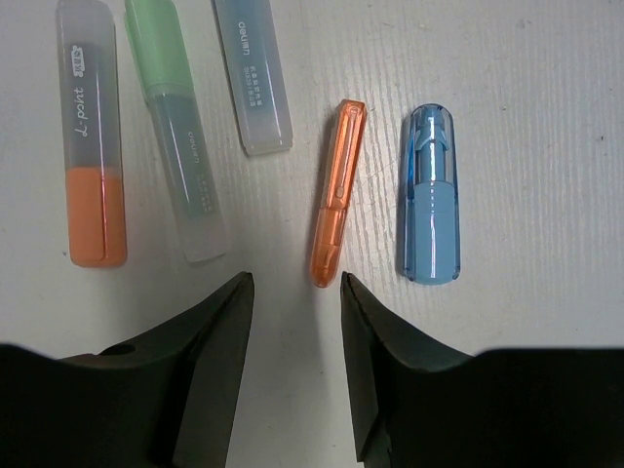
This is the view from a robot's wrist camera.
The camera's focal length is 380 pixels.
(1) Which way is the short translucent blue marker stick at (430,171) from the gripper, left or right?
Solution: right
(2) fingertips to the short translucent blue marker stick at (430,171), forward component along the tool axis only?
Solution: ~5.5 cm
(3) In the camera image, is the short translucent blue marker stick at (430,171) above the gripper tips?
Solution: yes
